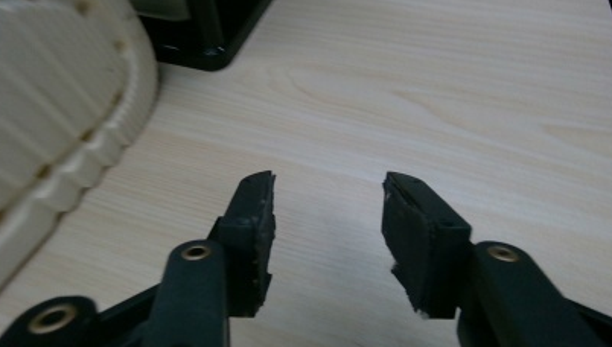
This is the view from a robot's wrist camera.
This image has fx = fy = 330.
distance from camera to point 369,78: 22 cm
range point 459,187 to point 160,110: 18 cm
point 110,98 depth value: 17 cm
farthest of point 522,34 and point 221,143: Point 522,34
